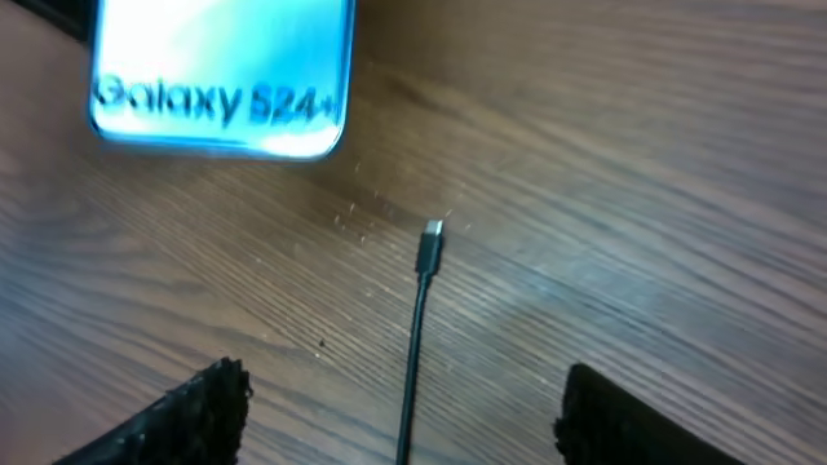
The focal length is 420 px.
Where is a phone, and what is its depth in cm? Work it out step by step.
Position in the image: (222, 71)
Endpoints: (91, 80), (348, 80)
Apparent size = 348 - 91 = 257 px
Actual size ≈ 7.2 cm
Depth = focal length × actual size / apparent size = 420 × 7.2 / 257 = 11.8 cm
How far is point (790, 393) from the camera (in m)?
0.166
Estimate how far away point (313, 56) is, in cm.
11.8
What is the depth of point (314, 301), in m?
0.224
